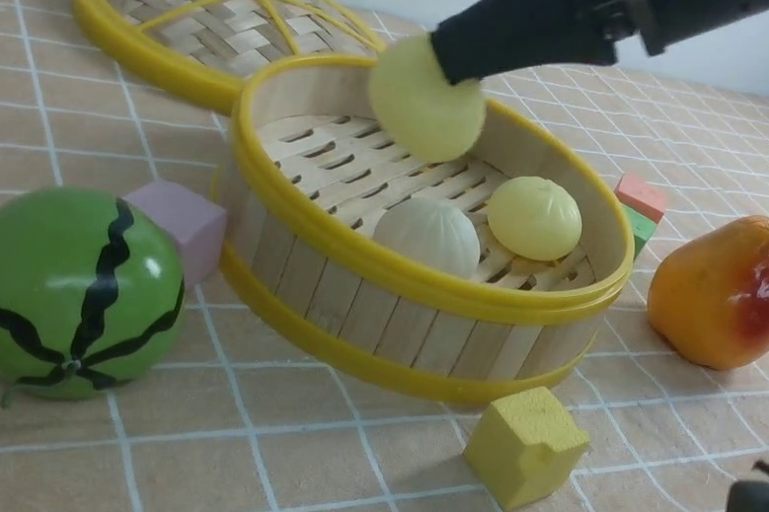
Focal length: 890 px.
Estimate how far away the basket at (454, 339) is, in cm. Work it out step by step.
Physical size: about 19.7 cm
Edge pixels: (220, 168), (609, 303)
Size in pixels = sqrt((609 - 220)^2 + (303 - 168)^2) = 412 px
Depth = focal length * physical size / size in pixels = 890 * 19.7 / 412 = 42.6 cm
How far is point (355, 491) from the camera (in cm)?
35.5
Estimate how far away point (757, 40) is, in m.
1.064
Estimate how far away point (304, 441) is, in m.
0.365
